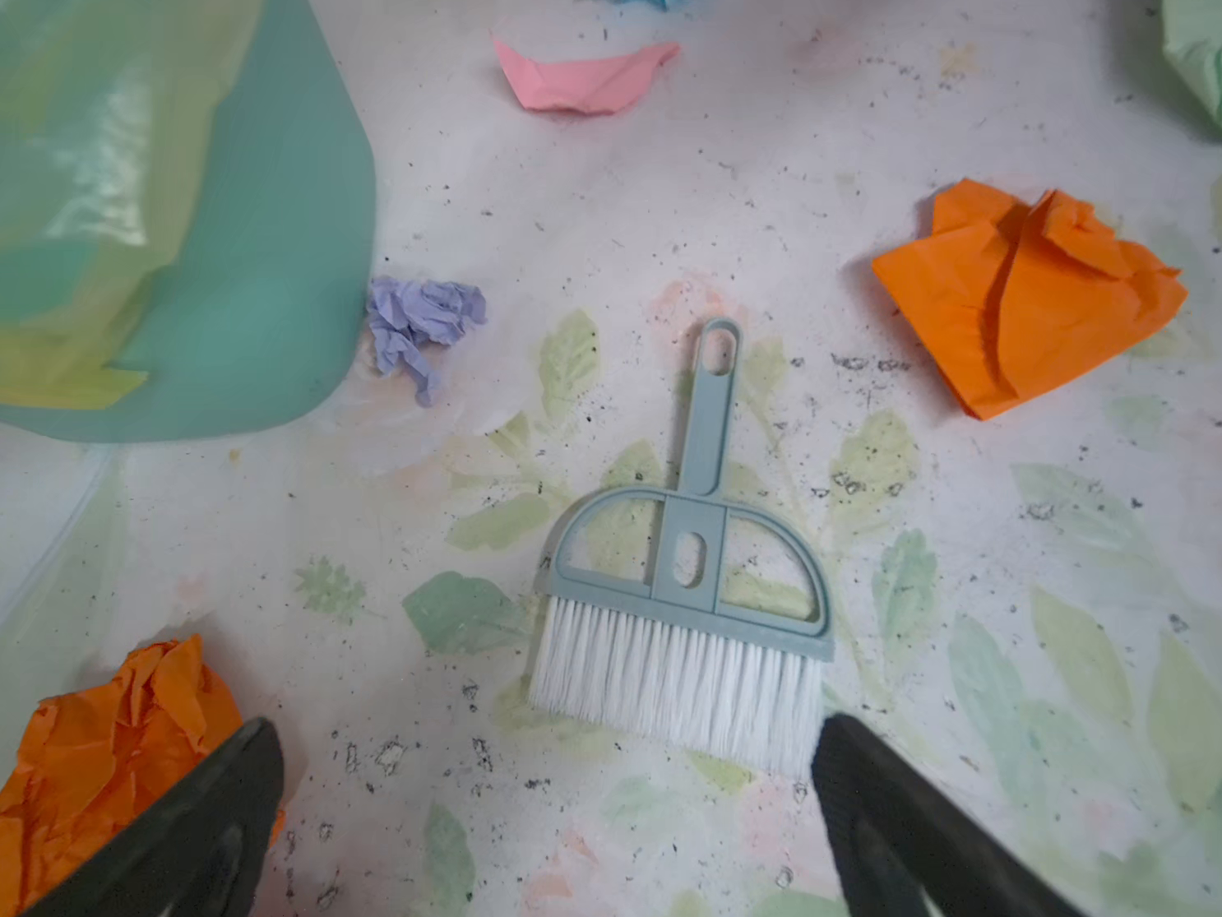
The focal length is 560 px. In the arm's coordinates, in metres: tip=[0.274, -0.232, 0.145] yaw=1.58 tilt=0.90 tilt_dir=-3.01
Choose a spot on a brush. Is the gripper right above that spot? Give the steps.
Brush: at (690, 669)
Going straight down, the gripper lands at: (600, 731)
Error right in the image ≈ 0.035 m
Error up in the image ≈ 0.020 m
Image right, in the arm's axes = (cos(yaw), sin(yaw)) = (cos(1.58), sin(1.58)) = (-0.009, 1.000)
Image up, in the arm's axes = (-sin(yaw), cos(yaw)) = (-1.000, -0.009)
Move = error right × image right + error up × image up = 0.035 × (-0.009, 1.000) + 0.020 × (-1.000, -0.009) = (-0.020, 0.035) m
Goal = tip + move = (0.274, -0.232) + (-0.020, 0.035) = (0.254, -0.197) m
Distance to move = √((-0.020)² + 0.035²) = 0.040 m
Lined up (within 0.02 m)? 0.040 ≥ 0.02, so no
